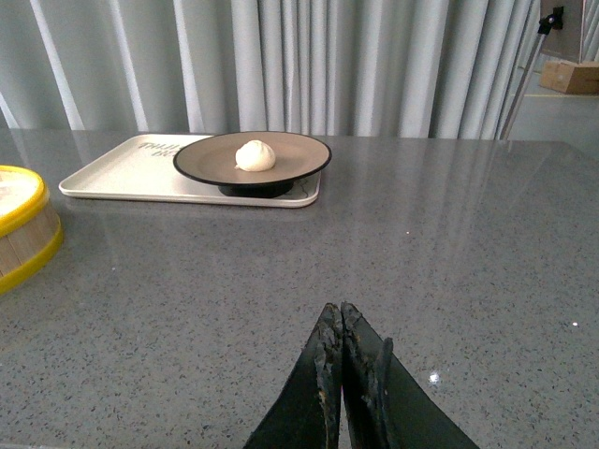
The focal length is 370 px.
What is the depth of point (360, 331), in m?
0.085
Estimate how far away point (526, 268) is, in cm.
38.4
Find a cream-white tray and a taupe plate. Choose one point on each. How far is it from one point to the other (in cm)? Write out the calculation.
Cream-white tray: at (136, 170), depth: about 61.5 cm
Taupe plate: at (207, 161), depth: about 55.9 cm
Gap across the image: about 13.2 cm
Depth gap = 61.5 - 55.9 = 5.6 cm
Straight-line distance = sqrt(gap across the image^2 + depth gap^2) = sqrt(13.2^2 + 5.6^2) = 14.3 cm
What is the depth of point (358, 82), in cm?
75.6
